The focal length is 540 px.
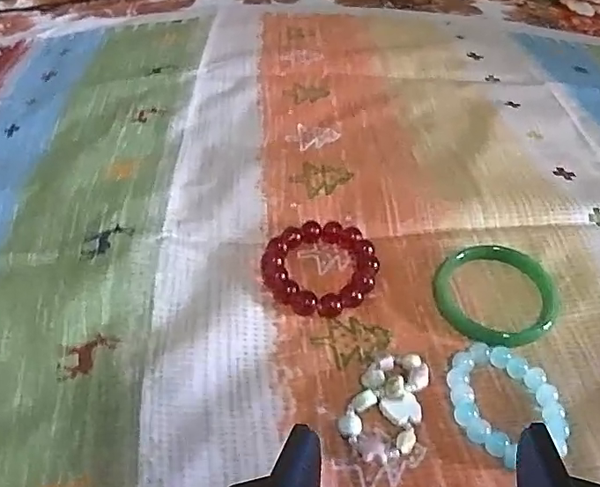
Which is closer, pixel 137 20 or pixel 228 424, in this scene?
pixel 228 424

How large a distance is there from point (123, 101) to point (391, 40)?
0.30m

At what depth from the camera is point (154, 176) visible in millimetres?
379

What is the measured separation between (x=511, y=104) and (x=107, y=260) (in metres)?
0.38

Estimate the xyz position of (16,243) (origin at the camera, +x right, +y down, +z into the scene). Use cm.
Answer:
(-19.3, -0.5, 33.0)

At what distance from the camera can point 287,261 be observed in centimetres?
31.8

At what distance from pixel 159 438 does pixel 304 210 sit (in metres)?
0.18

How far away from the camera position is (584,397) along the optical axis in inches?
9.63

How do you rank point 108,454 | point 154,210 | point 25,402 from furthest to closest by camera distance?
point 154,210, point 25,402, point 108,454

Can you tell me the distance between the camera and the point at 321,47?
55.2cm

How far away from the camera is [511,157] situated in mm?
403

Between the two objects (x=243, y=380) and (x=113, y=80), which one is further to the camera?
(x=113, y=80)

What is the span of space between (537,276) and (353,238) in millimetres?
115

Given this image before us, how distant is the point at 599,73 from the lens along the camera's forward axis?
1.879 feet

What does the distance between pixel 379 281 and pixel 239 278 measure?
8.0 cm

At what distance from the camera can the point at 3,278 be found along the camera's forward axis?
0.31m

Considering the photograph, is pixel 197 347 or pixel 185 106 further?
pixel 185 106

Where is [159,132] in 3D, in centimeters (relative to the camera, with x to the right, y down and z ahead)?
(-11.7, -9.1, 42.6)

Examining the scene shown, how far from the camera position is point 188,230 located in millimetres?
337

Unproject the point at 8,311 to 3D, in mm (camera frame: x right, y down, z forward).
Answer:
(-175, 34, 286)

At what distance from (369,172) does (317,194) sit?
4.6 centimetres

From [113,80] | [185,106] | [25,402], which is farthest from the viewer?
[113,80]

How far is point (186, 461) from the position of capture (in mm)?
218
